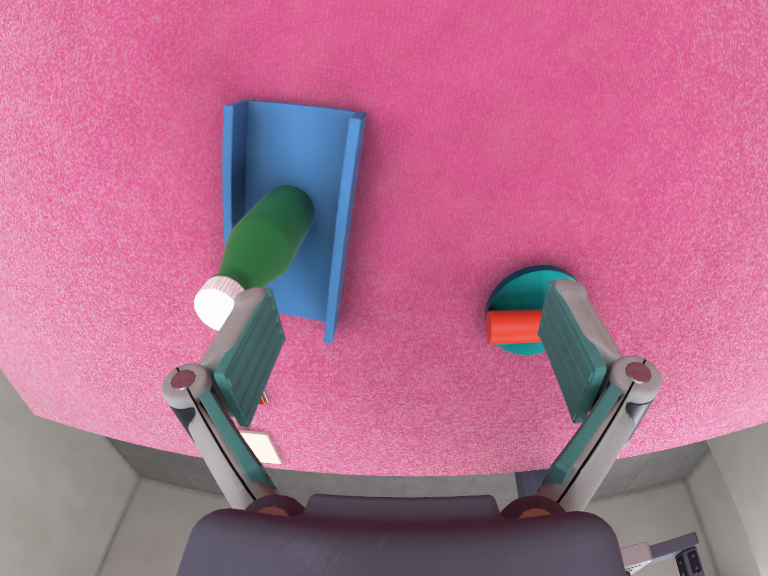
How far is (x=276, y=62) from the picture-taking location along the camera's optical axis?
29.8 cm

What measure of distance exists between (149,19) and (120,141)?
0.14 metres

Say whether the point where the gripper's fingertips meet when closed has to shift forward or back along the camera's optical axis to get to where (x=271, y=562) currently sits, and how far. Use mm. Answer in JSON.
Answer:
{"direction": "back", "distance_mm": 92}

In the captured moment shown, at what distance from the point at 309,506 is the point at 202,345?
19.92 inches

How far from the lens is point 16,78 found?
0.28 m

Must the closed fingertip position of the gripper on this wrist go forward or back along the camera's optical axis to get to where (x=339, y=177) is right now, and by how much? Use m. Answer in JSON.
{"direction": "forward", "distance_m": 0.214}

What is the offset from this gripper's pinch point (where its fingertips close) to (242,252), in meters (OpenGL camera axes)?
(-0.109, 0.033, -0.123)

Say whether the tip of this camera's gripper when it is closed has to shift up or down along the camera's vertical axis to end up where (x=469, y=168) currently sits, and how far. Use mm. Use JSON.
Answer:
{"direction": "up", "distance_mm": 120}

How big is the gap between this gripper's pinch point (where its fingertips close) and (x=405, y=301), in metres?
0.30

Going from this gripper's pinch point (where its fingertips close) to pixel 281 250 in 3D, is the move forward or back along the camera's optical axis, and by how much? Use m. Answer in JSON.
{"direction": "forward", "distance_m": 0.148}

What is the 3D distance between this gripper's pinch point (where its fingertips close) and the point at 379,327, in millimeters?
322

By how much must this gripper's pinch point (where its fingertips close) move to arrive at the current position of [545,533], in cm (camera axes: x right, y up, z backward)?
(1.4, -2.8, 9.1)

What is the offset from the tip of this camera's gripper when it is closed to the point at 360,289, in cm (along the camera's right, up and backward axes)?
(-3.5, 0.6, -29.2)

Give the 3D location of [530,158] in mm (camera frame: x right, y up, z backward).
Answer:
(139, 122, -333)

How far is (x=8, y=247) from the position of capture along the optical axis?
0.43 meters

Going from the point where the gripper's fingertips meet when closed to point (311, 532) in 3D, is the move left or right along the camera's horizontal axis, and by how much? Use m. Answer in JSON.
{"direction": "left", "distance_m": 0.020}

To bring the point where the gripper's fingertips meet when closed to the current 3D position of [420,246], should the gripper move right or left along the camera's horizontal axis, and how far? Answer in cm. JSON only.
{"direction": "right", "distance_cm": 2.8}

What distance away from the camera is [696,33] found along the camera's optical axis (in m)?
0.23

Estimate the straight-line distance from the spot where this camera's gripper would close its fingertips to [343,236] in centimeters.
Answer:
22.0

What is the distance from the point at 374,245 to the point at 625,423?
334 mm
